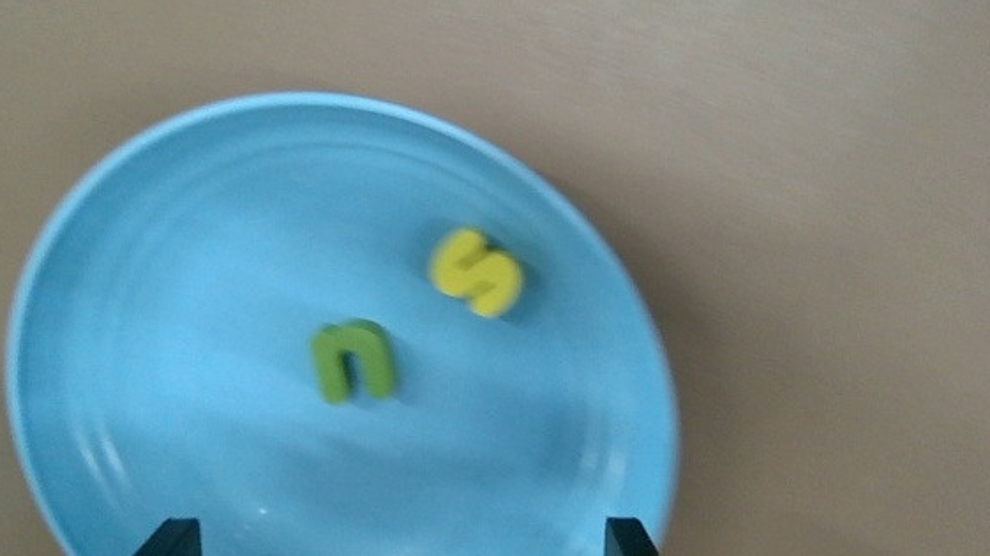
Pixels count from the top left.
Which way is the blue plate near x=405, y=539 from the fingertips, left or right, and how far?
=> Left 0.004 m.
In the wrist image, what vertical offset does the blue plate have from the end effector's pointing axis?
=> Down 0.030 m.
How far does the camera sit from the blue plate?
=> Around 0.224 m.
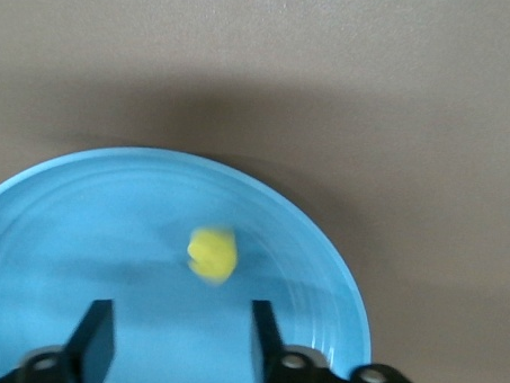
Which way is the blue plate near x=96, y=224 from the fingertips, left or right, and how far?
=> Left 0.040 m.
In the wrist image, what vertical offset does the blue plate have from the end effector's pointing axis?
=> Up 0.029 m.
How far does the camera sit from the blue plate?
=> Around 0.195 m.
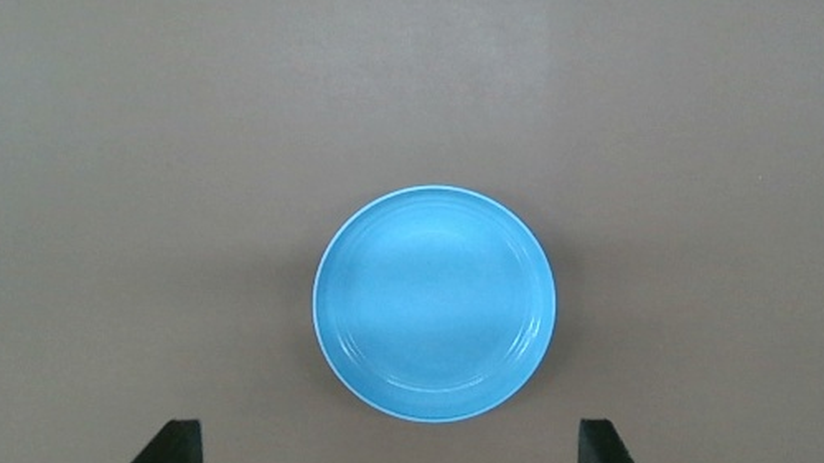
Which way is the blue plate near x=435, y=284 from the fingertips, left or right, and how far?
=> Right 0.013 m.
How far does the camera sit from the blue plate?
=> Around 0.536 m.
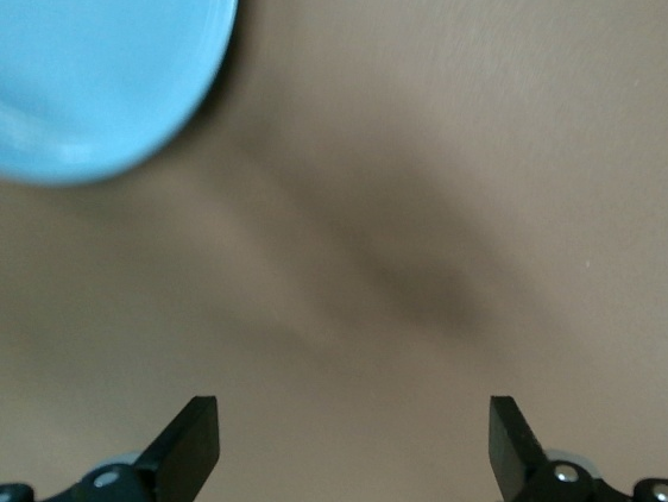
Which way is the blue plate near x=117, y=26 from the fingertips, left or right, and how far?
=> Left 0.113 m.
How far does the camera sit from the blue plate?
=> Around 0.210 m.
